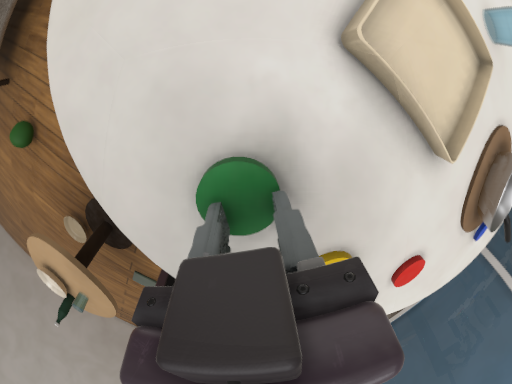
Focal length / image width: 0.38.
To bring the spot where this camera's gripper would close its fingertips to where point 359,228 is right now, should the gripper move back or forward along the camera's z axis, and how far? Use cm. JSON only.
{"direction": "forward", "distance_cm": 3.6}

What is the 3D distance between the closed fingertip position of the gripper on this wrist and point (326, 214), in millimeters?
78

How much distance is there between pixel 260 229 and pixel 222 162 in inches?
2.67

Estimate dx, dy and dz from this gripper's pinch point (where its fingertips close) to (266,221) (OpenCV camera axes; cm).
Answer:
(1.4, 1.0, 0.9)

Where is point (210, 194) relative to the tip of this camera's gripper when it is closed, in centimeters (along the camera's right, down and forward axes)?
(-3.1, -1.4, -0.6)

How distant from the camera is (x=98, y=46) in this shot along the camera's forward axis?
9.3 centimetres

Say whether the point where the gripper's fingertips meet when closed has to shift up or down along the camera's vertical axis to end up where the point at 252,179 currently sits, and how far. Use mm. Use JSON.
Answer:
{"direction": "up", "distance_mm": 25}

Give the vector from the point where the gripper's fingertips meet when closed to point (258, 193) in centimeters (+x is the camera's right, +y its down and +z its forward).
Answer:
(0.7, -1.5, -0.4)

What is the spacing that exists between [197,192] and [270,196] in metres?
0.06

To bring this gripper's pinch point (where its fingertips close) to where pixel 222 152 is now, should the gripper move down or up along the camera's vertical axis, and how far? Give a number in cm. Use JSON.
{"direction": "up", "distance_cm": 4.6}

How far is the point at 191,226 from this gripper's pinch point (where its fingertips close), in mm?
64

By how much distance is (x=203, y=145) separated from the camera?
0.474ft

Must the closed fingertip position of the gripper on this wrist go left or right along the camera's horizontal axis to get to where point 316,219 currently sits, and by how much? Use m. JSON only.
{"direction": "right", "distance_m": 0.064}

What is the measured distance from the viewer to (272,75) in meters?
0.12

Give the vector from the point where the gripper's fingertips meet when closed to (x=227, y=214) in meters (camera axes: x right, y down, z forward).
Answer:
(-0.019, 0.003, 0.004)

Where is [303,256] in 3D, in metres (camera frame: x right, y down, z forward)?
(0.022, 0.030, 0.087)

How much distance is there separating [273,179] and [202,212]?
0.07 meters

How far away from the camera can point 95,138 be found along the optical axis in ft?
0.43

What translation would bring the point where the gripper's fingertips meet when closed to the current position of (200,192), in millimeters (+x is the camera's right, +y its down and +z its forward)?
(-39, -15, -7)

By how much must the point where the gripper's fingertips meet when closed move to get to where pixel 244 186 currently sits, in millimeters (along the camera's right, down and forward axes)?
(-4, -20, -8)
